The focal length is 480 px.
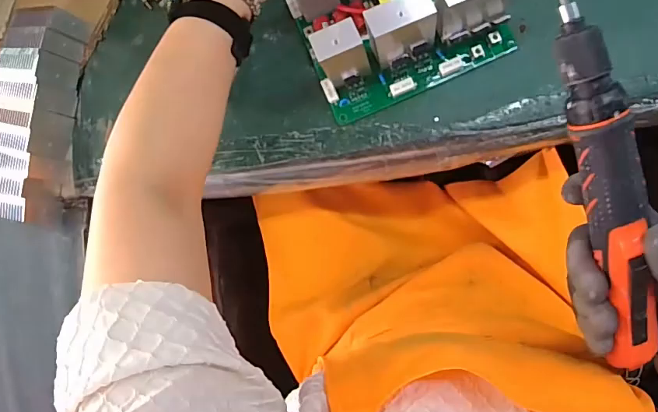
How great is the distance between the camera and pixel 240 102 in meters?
0.47

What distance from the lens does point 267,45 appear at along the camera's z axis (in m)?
0.46

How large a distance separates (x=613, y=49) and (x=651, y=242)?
27.5 cm

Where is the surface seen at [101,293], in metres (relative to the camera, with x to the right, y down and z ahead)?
(-0.121, 0.053, 0.239)

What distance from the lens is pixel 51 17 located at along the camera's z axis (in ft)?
1.41

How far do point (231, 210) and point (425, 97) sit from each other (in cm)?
51.4

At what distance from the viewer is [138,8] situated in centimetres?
48.8

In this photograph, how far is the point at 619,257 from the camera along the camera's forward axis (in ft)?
0.80

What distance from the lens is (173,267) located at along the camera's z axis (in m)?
0.30

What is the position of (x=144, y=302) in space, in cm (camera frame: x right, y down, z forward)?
(-9.6, 5.5, 24.0)

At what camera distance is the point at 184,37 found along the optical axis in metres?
0.34

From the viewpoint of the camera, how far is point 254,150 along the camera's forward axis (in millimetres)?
459

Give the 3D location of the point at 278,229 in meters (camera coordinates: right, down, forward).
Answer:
(-0.060, 0.028, 0.580)

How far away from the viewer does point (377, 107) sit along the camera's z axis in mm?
442
